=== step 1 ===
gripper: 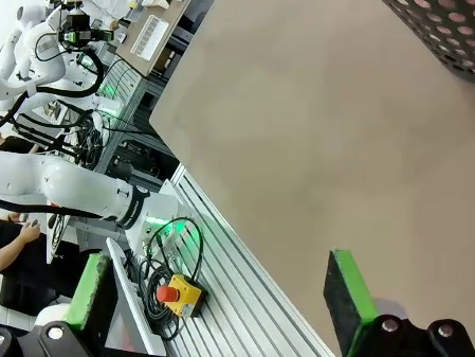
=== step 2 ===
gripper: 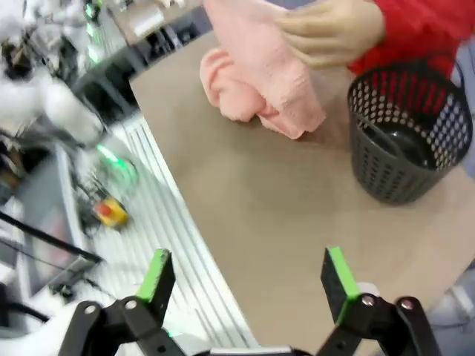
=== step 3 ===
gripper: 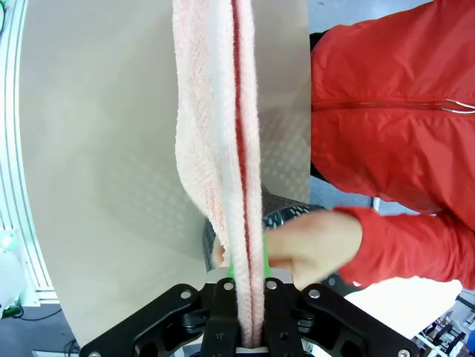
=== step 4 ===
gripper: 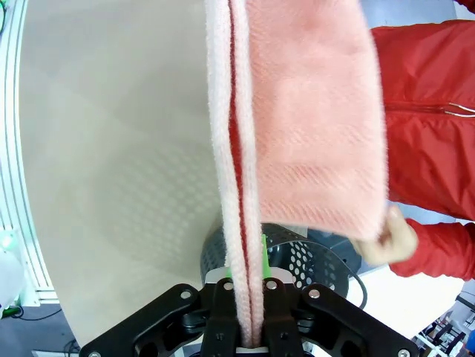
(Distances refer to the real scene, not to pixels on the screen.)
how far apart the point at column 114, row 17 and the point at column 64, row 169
29.9 centimeters
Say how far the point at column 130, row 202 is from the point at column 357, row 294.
70.7 centimeters
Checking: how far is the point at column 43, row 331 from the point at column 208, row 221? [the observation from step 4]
184.3 centimeters
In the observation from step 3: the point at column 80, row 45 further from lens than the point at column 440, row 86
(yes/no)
yes
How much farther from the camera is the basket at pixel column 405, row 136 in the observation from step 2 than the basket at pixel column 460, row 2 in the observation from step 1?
31.1 centimeters
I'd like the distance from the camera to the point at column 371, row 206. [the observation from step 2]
52.2 centimeters
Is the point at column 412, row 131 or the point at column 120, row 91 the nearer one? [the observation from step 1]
the point at column 412, row 131
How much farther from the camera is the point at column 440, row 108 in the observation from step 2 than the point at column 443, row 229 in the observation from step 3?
10.4 centimeters
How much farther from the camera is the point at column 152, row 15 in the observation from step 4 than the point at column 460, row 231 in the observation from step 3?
9.2 centimeters
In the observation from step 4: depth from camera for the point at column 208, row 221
53.8 centimeters
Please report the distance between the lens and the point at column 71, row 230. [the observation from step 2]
85.6 centimeters
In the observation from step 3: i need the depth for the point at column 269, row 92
51.9 centimeters
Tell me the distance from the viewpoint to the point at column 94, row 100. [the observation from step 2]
212.9 centimeters
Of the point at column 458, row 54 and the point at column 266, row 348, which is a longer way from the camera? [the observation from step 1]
the point at column 266, row 348
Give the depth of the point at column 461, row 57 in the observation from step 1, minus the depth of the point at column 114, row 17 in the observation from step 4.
-6.4 centimeters
